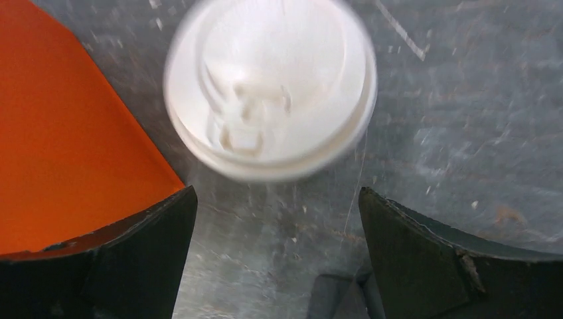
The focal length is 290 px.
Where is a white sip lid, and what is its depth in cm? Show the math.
Pixel: (270, 78)
Edge pixels: (164, 90), (375, 90)
Apparent size = 375 − 164 = 211 px
Real size ≈ 8.3 cm
Distance from the camera = focal length × real size / apparent size = 290 × 8.3 / 211 = 11.4 cm
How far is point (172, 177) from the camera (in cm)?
22.8
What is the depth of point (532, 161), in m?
0.21
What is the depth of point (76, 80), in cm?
20.5
